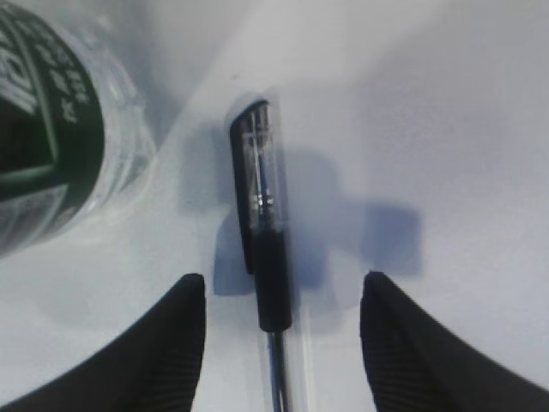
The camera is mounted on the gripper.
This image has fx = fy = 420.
Would you say the spot at (x=190, y=243) sits under 20cm away from the camera? (Y/N) Y
At what distance from the camera does the spot at (x=507, y=274) appear in centimeters? Just the number. 12.5
In this picture, how far from the camera is the spot at (x=224, y=233) in centimeters? Just the number. 12.8
What's the camera's distance to the pen located at (x=262, y=227) in centimeters? Just the number. 12.2
how far is the spot at (x=190, y=243) from the pen located at (x=262, y=227) in real life
(Unit: centimeters) Just the number. 2.4
